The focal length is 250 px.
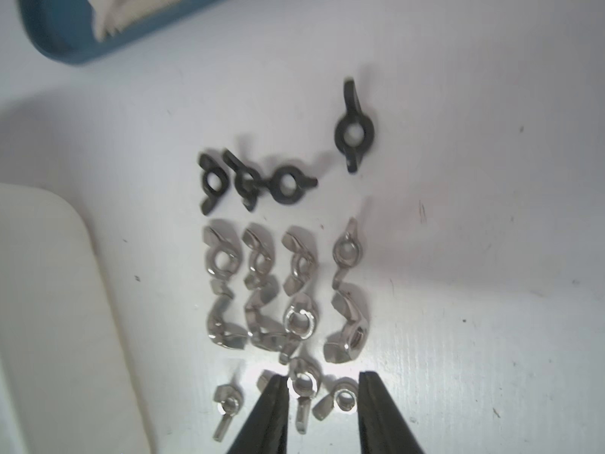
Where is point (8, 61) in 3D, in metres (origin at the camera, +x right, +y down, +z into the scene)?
(-0.206, -0.108, 0.173)

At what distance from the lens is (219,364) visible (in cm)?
15.6

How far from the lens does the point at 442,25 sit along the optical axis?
0.120 metres

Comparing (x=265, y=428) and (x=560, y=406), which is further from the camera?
(x=560, y=406)

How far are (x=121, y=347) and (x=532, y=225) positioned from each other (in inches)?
9.72

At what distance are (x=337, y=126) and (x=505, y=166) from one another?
0.078 m

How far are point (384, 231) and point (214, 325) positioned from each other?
0.110 meters

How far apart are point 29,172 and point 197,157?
0.139m

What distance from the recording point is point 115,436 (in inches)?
5.83

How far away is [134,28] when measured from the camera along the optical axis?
0.145 metres

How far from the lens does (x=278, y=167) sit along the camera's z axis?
139mm

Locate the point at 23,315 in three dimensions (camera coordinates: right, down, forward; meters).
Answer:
(-0.138, 0.041, 0.119)

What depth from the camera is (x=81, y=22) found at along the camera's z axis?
150mm

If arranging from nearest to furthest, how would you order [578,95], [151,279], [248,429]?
[248,429]
[578,95]
[151,279]

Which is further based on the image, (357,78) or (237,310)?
(237,310)

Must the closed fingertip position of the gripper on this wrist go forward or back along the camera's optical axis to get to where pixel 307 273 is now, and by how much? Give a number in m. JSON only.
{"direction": "forward", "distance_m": 0.044}

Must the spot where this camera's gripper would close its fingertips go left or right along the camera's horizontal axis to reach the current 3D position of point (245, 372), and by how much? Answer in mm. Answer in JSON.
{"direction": "left", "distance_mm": 37}

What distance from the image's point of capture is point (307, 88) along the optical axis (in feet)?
0.438

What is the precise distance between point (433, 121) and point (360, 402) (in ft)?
0.378

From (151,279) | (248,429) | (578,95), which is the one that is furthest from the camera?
(151,279)

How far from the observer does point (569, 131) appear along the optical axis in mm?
113

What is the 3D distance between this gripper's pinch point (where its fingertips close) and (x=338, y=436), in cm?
8.0

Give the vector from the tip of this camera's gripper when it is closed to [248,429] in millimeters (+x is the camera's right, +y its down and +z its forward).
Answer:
(-15, -6, -31)

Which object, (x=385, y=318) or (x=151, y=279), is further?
(x=151, y=279)

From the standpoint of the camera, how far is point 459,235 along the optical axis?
0.124m

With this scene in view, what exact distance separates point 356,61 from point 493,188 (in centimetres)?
8.5

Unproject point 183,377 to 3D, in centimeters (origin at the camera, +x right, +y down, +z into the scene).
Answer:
(-7.8, 9.2, 16.1)
